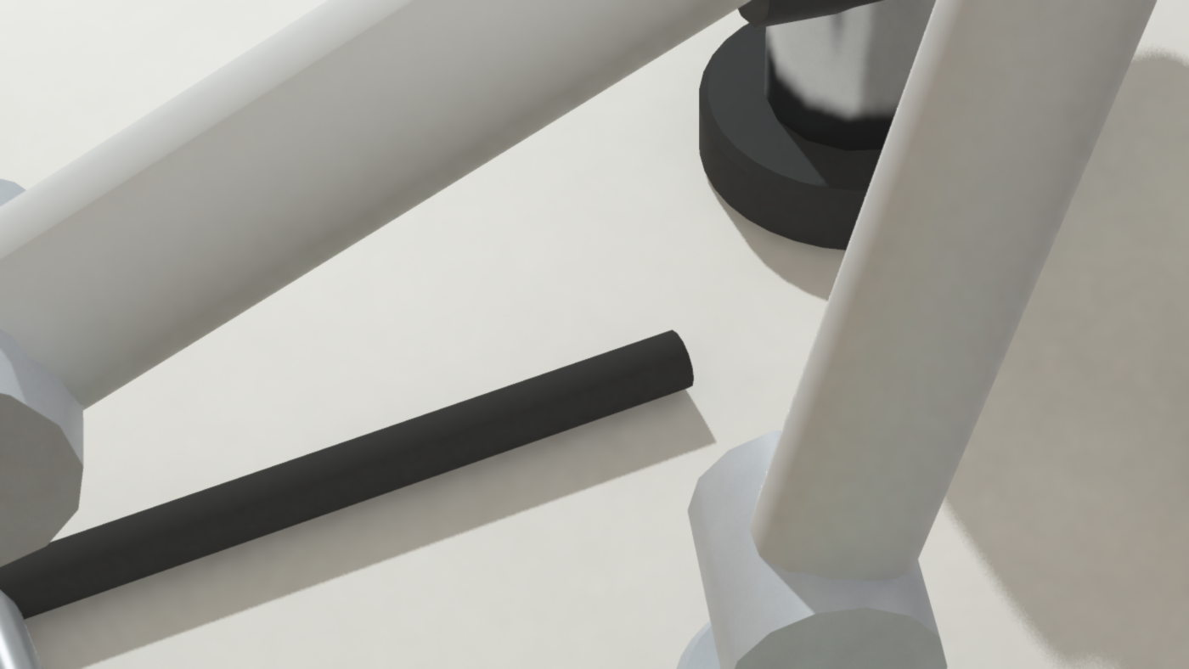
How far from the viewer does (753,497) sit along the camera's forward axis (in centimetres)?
92.6

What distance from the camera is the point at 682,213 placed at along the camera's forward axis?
47.43 inches

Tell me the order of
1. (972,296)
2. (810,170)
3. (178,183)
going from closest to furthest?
(178,183) → (972,296) → (810,170)

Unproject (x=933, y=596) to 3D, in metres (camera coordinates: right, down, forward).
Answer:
(0.129, 0.100, 1.051)

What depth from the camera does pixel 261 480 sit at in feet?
3.503

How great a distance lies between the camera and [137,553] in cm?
105.0

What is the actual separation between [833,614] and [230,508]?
0.279 metres

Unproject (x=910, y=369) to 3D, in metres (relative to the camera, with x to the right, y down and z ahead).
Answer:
(0.095, 0.011, 0.828)

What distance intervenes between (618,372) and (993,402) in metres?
0.153

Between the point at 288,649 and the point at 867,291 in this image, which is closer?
the point at 867,291

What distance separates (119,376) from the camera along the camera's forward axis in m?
0.721

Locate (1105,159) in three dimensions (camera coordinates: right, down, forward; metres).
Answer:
(0.226, -0.078, 1.222)

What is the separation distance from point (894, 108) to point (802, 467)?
0.324 meters

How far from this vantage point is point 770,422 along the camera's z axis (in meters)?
1.117

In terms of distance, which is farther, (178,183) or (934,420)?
(934,420)

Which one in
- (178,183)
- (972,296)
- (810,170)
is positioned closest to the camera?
(178,183)

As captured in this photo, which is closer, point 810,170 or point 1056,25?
point 1056,25

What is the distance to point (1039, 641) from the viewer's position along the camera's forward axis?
1.035 m

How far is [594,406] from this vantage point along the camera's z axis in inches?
43.41

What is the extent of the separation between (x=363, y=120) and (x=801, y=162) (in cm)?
50.6

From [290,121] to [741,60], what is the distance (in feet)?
1.814

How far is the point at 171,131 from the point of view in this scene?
703 mm

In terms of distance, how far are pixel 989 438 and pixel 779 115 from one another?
0.178 m
